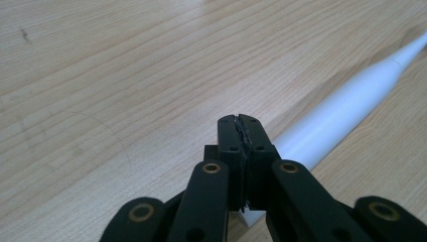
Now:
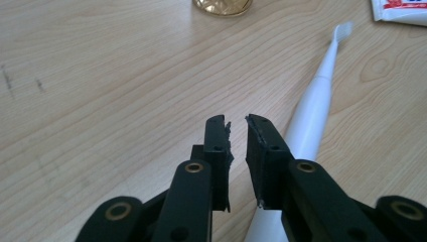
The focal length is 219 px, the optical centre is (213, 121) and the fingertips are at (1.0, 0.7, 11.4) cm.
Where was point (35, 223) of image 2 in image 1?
[15, 194]
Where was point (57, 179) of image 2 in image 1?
[44, 145]
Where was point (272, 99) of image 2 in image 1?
[299, 66]
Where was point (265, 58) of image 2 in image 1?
[291, 22]
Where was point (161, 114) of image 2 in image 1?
[169, 76]
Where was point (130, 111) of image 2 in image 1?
[133, 71]
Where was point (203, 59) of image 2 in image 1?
[220, 18]
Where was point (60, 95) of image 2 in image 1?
[50, 48]
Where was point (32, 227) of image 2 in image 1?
[11, 199]
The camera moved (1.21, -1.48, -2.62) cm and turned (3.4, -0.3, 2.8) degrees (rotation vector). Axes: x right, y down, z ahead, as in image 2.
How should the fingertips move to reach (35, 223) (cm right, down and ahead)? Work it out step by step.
Match in image 1: (15, 194)
Lens distortion: small
Corrected for the turn = (15, 194) rotated by (-3.4, 0.3, -2.8) degrees = (17, 218)
Disparity in x = 17 - 35 = -18 px
Pixels from centre = 17 - 213 = -196 px
Depth = (focal length · move right - pixels from centre · move ahead) / disparity = (219 · 1.21 - (-196) · (-2.62)) / (-18) = (264.99 - 513.52) / (-18) = -248.53 / (-18) = 13.8 cm
Right of the camera = (x - centre x) · depth / focal length = (35 - 213) · 13.8 / 219 = -11.2 cm
Down from the camera = (y - centre y) · depth / focal length = (223 - 121) · 13.8 / 219 = 6.4 cm
Offset = (right, down, depth) - fingertips = (-11.2, 6.4, 13.8) - (1.0, 0.7, 11.4) = (-12.2, 5.7, 2.4) cm
Would the fingertips close on that exact spot? no
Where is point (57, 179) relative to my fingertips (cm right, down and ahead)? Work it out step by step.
Match in image 1: (44, 145)
Lens distortion: small
Corrected for the turn = (44, 145) rotated by (-3.4, 0.3, -2.8) degrees = (46, 166)
Disparity in y = 166 - 179 = -13 px
Pixels from centre = 166 - 121 = 45 px
Depth = (focal length · move down - pixels from centre · move ahead) / disparity = (219 · (-1.48) - 45 · (-2.62)) / (-13) = (-324.12 - (-117.9)) / (-13) = -206.22 / (-13) = 15.9 cm
Right of the camera ≈ -11.5 cm
Down from the camera ≈ 4.3 cm
Offset = (right, down, depth) - fingertips = (-11.5, 4.3, 15.9) - (1.0, 0.7, 11.4) = (-12.5, 3.6, 4.5) cm
Would the fingertips close on that exact spot? no
